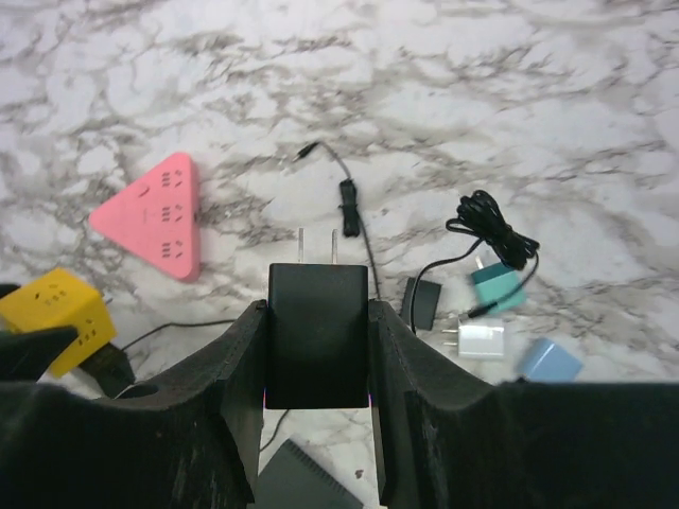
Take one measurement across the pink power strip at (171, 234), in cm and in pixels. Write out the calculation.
Actual size ≈ 12.7 cm
Opposite edges: (134, 182), (199, 273)
Size in the image = sqrt((199 - 134)^2 + (273 - 182)^2) = 112 px
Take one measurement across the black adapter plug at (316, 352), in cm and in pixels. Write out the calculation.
Actual size ≈ 4.7 cm
Opposite edges: (316, 264), (316, 407)
Size in the image = 407 - 264 = 143 px
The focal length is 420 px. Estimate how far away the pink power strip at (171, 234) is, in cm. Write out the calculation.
Distance from the camera = focal length * actual size / size in the image = 420 * 12.7 / 112 = 47.6 cm
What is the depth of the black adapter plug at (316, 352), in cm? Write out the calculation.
Distance from the camera = focal length * actual size / size in the image = 420 * 4.7 / 143 = 13.8 cm
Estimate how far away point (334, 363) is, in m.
0.14
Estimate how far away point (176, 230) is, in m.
0.47
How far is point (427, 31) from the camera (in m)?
0.50
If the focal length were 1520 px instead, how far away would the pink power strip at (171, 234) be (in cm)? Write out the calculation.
Distance from the camera = focal length * actual size / size in the image = 1520 * 12.7 / 112 = 172.4 cm
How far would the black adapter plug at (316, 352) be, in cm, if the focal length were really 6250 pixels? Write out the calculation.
Distance from the camera = focal length * actual size / size in the image = 6250 * 4.7 / 143 = 205.4 cm
